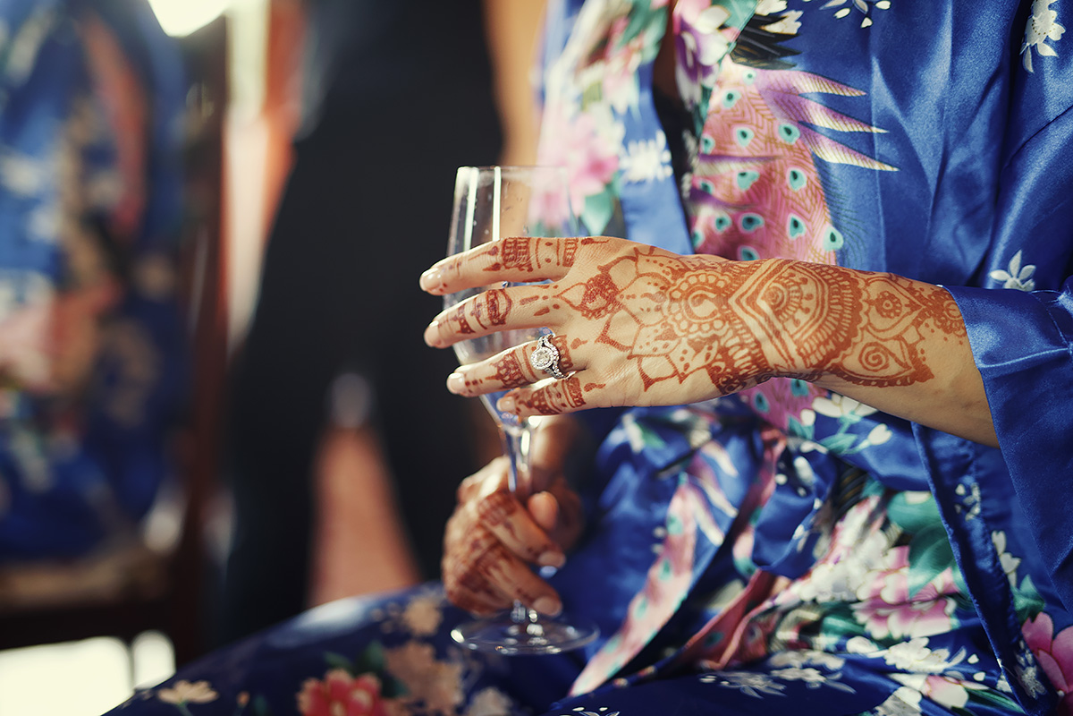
Depth estimate for the champagne flute, please. A rough figure will do.
Answer:
Around 18 inches
How long do you think the champagne flute is? A rough figure will do.
Answer:
Around 9 inches
